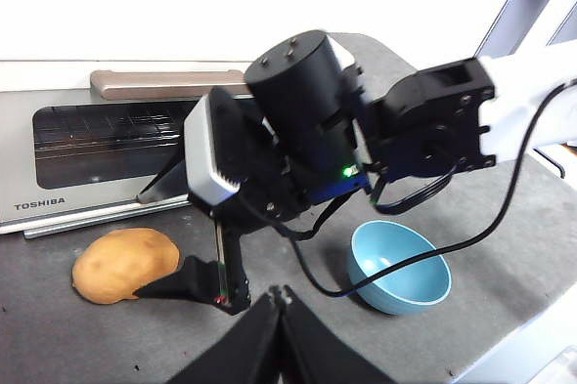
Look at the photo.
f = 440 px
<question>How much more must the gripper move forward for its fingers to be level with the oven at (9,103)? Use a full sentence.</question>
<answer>The approach-axis offset between the TCP and the oven at (9,103) is 22.7 cm.</answer>
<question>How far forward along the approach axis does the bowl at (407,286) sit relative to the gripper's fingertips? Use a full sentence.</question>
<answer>In the pointing direction, the distance still to close between the jaws and the bowl at (407,286) is 35.6 cm.</answer>
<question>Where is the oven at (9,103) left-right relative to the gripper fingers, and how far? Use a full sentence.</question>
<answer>The side offset from the fingertips to the oven at (9,103) works out to 19.8 cm left.</answer>
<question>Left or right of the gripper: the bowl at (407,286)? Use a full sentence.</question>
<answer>In this image, the bowl at (407,286) sits on the gripper's right.</answer>
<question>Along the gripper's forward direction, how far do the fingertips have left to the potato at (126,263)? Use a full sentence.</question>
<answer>In the pointing direction, the distance still to close between the jaws and the potato at (126,263) is 24.5 cm.</answer>
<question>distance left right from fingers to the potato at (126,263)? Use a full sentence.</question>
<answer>The left-right offset of the potato at (126,263) with respect to the end effector is 13.5 cm left.</answer>
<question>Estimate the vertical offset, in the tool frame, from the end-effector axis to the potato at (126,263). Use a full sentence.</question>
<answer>In the end effector's frame, the vertical correction needed to align with the potato at (126,263) is 10.9 cm down.</answer>
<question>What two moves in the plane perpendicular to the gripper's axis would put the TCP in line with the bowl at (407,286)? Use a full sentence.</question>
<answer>Aligning the claw with the bowl at (407,286) in the end effector's frame takes 15.0 cm right and 19.8 cm down.</answer>
